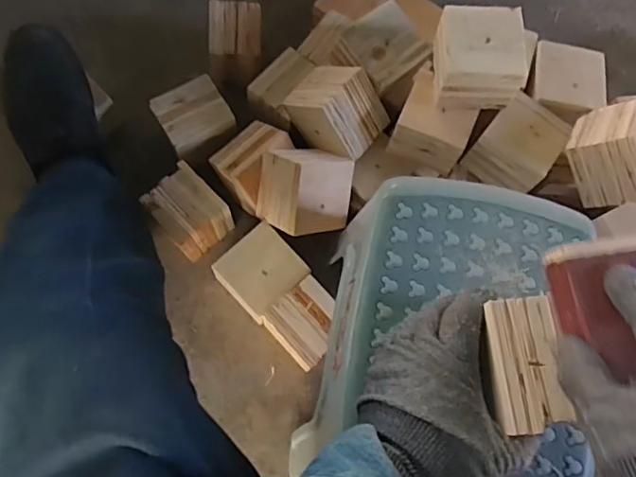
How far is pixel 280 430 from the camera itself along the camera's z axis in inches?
28.92

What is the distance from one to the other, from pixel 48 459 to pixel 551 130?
660mm

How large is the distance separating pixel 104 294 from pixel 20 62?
0.43m

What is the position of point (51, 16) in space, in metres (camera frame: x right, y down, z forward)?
(-0.525, -0.437, 1.075)

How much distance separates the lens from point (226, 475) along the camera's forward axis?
0.34 metres

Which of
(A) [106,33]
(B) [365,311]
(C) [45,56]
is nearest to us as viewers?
(B) [365,311]

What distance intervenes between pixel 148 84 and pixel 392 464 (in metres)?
0.82

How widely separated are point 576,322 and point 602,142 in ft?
1.22

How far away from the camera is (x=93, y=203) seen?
0.69 metres

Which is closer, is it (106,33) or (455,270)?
(455,270)

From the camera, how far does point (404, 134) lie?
2.358 feet

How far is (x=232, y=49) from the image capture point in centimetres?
81.4

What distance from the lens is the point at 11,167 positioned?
2.996ft

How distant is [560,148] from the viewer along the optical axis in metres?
0.70

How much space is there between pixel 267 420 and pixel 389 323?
33.3 centimetres

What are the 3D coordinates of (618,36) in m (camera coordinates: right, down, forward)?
(0.523, -0.352, 0.951)

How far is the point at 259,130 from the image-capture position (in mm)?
780

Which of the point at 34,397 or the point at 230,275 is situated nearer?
the point at 34,397

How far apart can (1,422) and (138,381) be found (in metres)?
0.08

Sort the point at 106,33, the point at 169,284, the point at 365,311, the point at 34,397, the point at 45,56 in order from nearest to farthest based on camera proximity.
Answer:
1. the point at 34,397
2. the point at 365,311
3. the point at 45,56
4. the point at 169,284
5. the point at 106,33

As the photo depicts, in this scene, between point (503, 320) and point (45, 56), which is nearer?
point (503, 320)

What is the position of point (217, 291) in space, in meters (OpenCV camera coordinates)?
(-0.146, 0.077, 0.790)

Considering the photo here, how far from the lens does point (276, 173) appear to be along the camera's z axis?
715 millimetres
